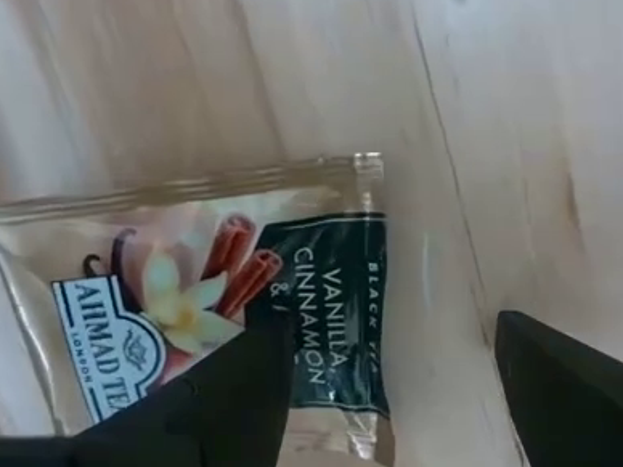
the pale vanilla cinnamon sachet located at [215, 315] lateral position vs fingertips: Left: 37 mm.
